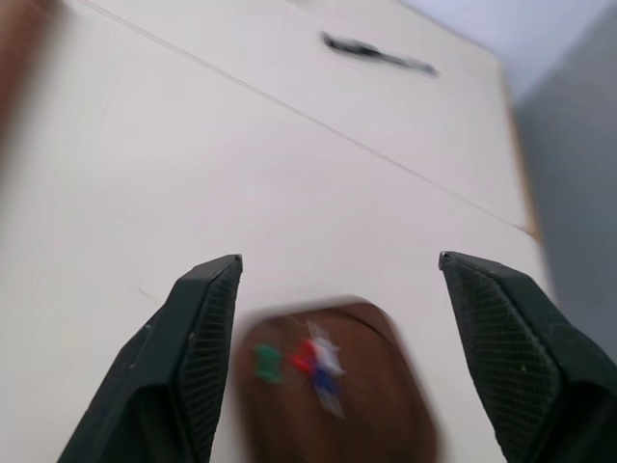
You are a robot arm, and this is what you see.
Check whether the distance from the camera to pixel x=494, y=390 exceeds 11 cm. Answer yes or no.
No
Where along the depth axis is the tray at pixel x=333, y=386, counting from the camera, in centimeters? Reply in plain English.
The estimated depth of the tray at pixel x=333, y=386 from the camera is 18.0 cm.
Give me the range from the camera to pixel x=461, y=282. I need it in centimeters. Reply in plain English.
From the lens, pixel x=461, y=282 is about 9.1 cm away.
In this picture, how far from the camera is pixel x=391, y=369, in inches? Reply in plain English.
In this image, the depth of pixel x=391, y=369 is roughly 7.7 in.
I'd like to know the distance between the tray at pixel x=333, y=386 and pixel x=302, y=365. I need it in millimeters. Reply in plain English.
The straight-line distance between the tray at pixel x=333, y=386 and pixel x=302, y=365 is 18 mm.
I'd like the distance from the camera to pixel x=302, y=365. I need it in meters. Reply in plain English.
From the viewpoint of this photo, pixel x=302, y=365 is 0.180 m away.
